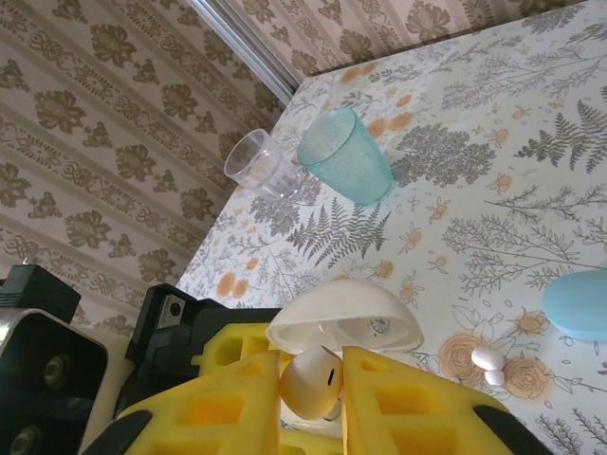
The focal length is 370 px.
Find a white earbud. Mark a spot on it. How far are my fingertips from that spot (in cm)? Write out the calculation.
Where the fingertips would meet: at (310, 368), depth ≈ 9.3 cm
White earbud: at (309, 381), depth ≈ 8.3 cm
Ahead = object depth − fingertip depth = 8.3 − 9.3 = -1.0 cm
Right of the fingertips ≈ 0.0 cm
Down from the fingertips ≈ -0.1 cm
Distance = √(ahead² + right² + down²) = √((-1.0)² + 0.0² + (-0.1)²) = 1.0 cm
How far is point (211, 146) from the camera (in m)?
0.745
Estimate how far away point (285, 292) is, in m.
0.455
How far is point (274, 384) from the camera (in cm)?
7.5
